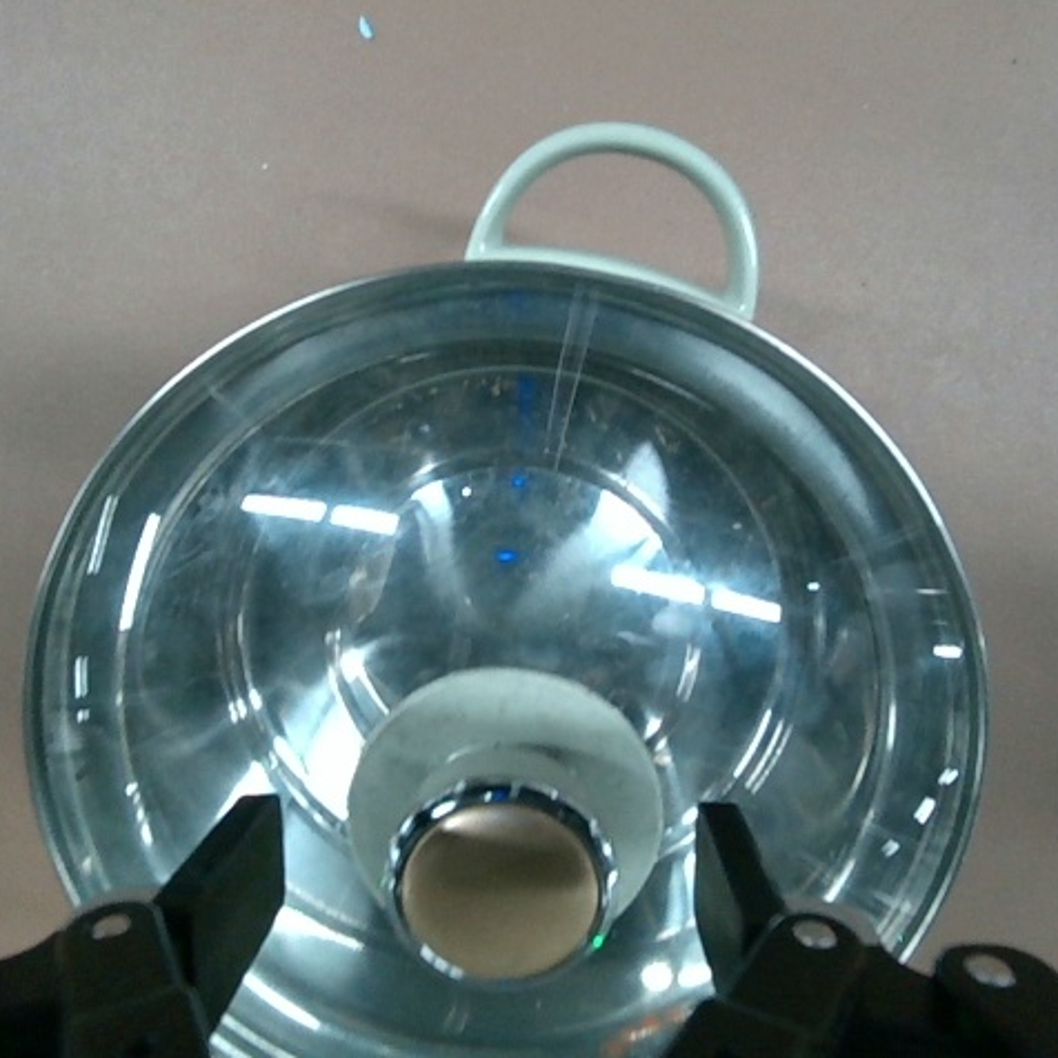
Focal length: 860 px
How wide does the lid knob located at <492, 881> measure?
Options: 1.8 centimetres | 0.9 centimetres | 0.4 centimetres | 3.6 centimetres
3.6 centimetres
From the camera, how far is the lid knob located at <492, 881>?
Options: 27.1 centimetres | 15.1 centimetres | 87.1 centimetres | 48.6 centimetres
15.1 centimetres
